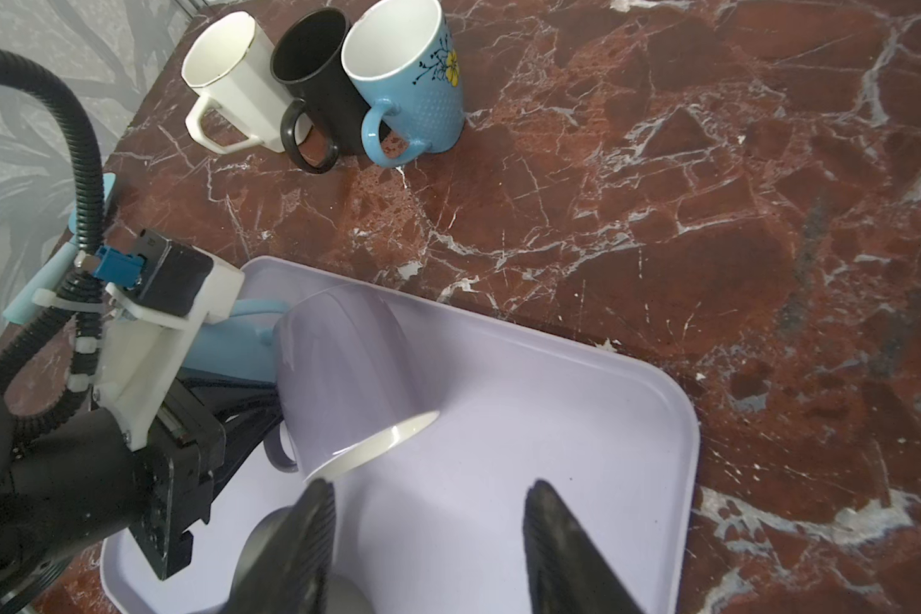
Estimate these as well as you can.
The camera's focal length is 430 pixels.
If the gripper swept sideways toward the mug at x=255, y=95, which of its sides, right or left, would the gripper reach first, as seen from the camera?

right

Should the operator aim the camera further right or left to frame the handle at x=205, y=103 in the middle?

left

